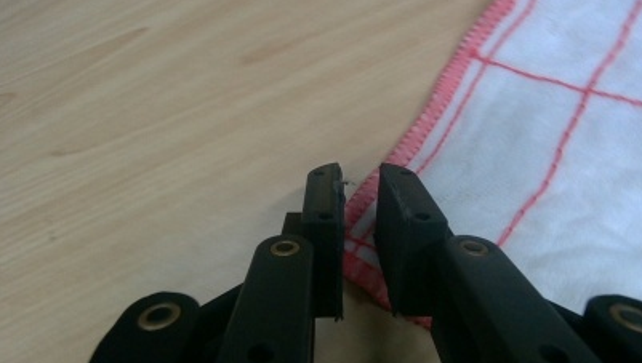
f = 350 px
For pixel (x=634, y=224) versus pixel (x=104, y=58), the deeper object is pixel (x=104, y=58).
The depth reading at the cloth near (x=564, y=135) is 4.4 inches.
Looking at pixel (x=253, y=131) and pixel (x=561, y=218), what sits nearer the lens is pixel (x=561, y=218).
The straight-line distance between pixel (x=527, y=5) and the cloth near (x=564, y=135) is 2.4 inches.
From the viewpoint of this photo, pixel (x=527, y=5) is 5.4 inches away.
